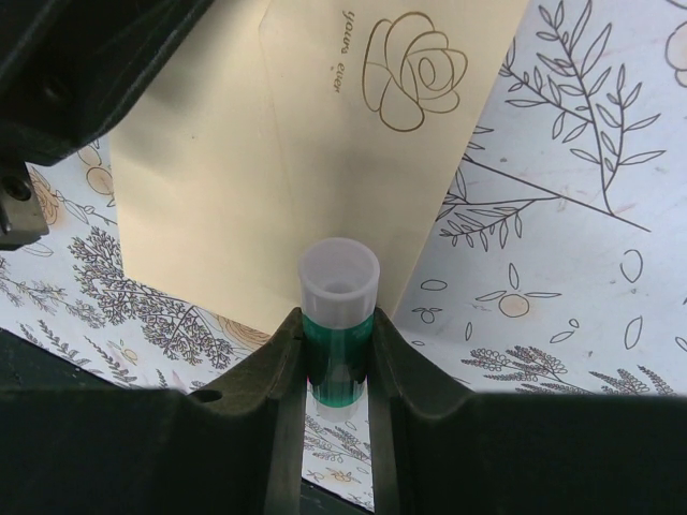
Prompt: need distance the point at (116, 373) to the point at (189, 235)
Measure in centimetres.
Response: 12.7 cm

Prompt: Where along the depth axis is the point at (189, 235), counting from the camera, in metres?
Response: 0.155 m

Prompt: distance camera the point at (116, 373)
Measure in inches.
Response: 9.2 in

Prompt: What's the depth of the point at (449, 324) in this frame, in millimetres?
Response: 145 mm

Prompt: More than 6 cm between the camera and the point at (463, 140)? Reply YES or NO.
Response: YES

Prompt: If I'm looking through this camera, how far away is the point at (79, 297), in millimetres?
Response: 201 mm

